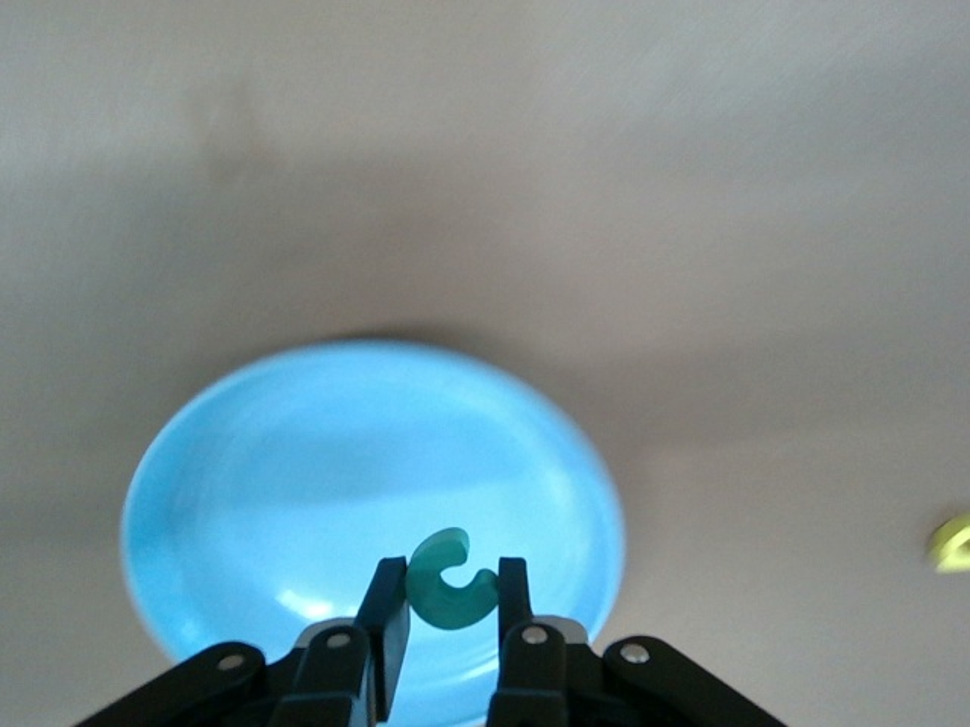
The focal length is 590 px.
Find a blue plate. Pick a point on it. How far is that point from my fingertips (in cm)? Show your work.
Where the fingertips would meet: pixel (452, 592), depth ~ 16.4 cm
Blue plate: pixel (311, 468), depth ~ 24.3 cm
Forward = object depth - fingertip depth = 24.3 - 16.4 = 7.9 cm
Right of the fingertips ~ -6.3 cm
Down from the fingertips ~ -2.1 cm
Straight-line distance = sqrt(forward**2 + right**2 + down**2) = sqrt(7.9**2 + (-6.3)**2 + (-2.1)**2) = 10.3 cm
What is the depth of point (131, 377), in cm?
22.9
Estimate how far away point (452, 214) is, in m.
0.210
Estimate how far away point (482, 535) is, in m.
0.258
